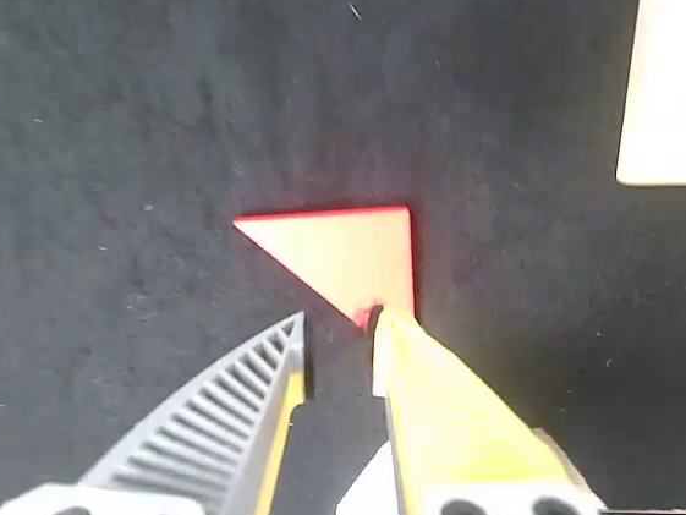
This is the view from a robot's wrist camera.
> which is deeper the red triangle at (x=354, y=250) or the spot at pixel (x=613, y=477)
the spot at pixel (x=613, y=477)
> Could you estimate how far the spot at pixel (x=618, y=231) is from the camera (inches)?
approx. 8.9 in
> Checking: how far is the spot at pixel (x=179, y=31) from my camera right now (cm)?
approx. 20.6 cm
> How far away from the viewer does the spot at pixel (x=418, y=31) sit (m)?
approx. 0.202 m
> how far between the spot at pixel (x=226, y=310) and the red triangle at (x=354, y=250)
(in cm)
approx. 6.4 cm
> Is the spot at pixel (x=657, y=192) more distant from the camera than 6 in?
yep
